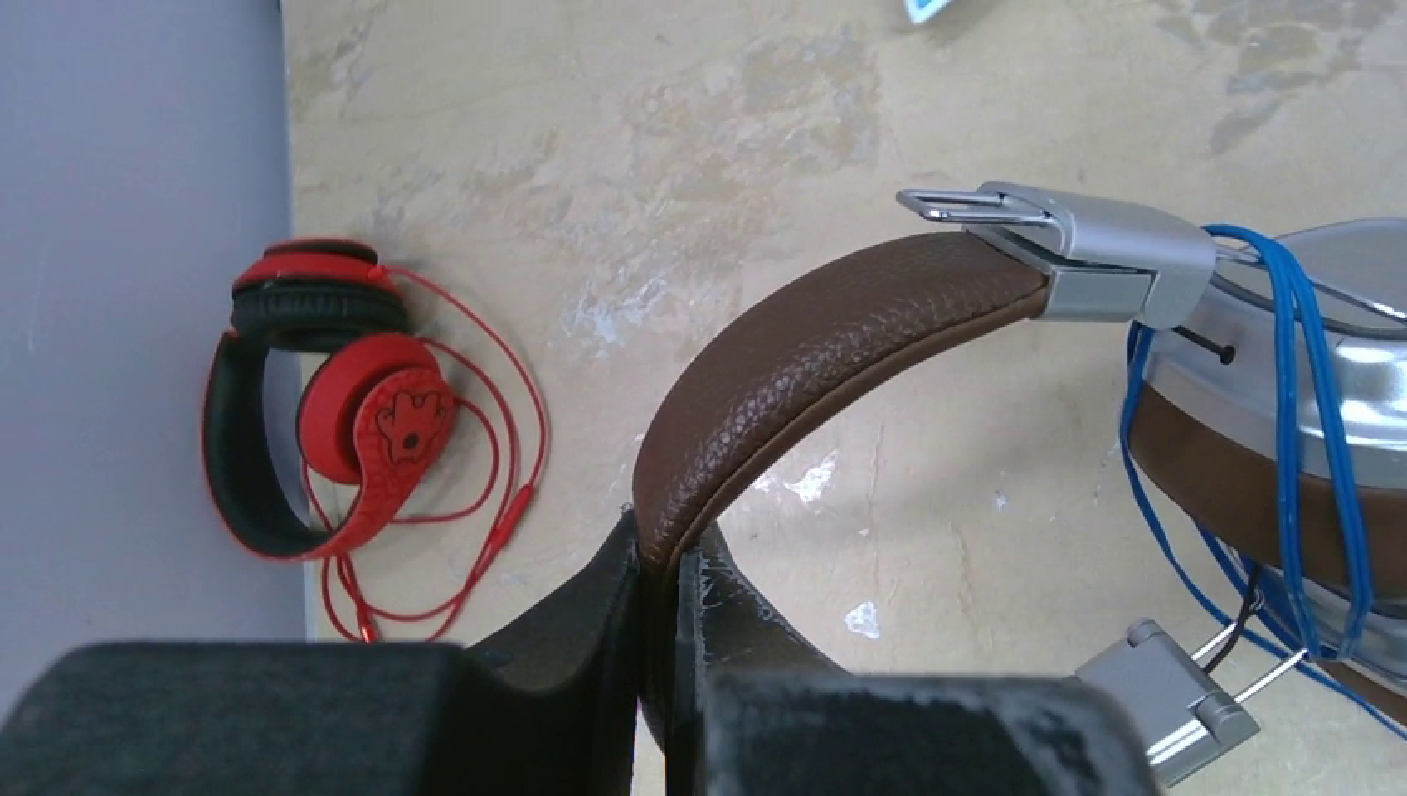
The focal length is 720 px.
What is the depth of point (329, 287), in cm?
37.7
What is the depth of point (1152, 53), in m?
0.327
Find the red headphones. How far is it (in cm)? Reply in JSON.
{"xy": [319, 305], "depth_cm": 37.3}
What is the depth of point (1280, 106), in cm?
30.9
